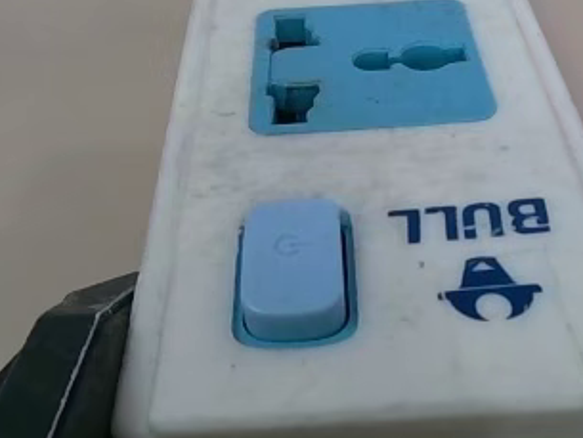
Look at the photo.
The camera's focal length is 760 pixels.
[request] distance from camera to the strip near (381, 213)? A rough figure will do.
[reply] Around 9 centimetres
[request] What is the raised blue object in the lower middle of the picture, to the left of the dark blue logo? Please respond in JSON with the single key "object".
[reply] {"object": "power switch"}
[request] What's the spatial distance between the surface at (43, 354) and the strip near (381, 213)? A rough figure will do.
[reply] Around 4 centimetres
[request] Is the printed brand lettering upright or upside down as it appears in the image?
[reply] Upside down
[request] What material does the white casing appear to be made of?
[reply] Hard plastic
